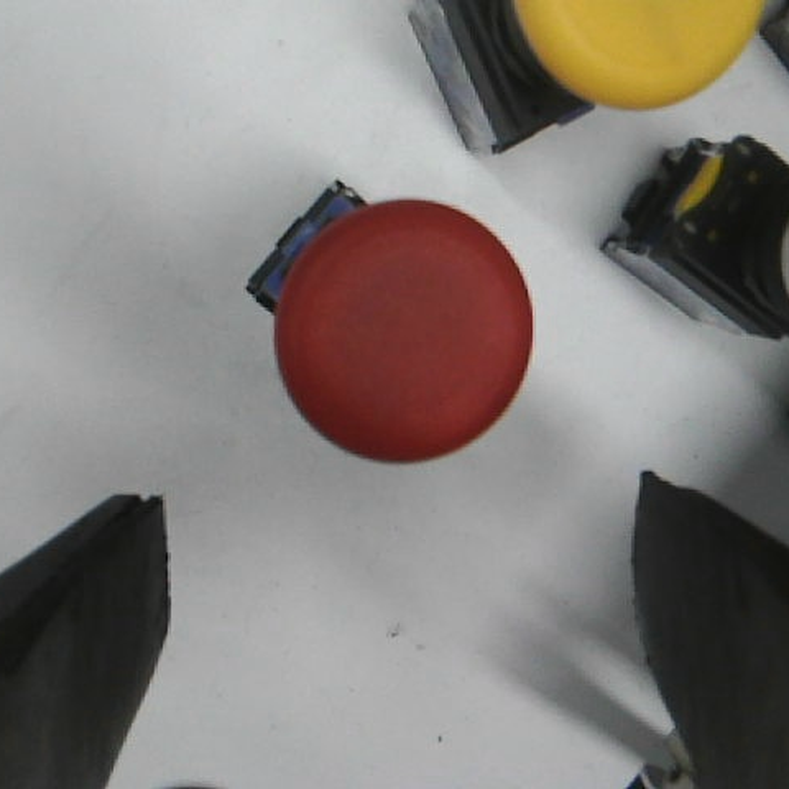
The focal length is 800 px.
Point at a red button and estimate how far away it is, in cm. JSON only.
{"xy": [405, 308], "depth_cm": 11.5}
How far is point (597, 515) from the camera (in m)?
0.211
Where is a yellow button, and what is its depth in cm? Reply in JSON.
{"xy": [620, 53], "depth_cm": 11.4}
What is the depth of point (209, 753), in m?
0.203
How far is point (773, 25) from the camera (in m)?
0.190
